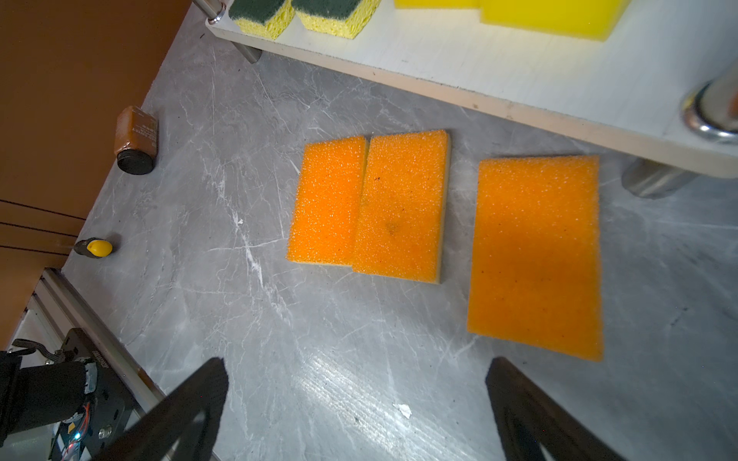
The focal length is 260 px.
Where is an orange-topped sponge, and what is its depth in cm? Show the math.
Pixel: (534, 295)
Edge pixels: (530, 158), (535, 345)
Apparent size = sqrt((535 - 530)**2 + (345 - 158)**2) = 187 px
True size ~ 11.3 cm
Distance from the camera = focal length * true size / apparent size = 260 * 11.3 / 187 = 15.7 cm
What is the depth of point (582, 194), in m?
0.160
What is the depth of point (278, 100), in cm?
33.9
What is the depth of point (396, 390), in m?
0.194
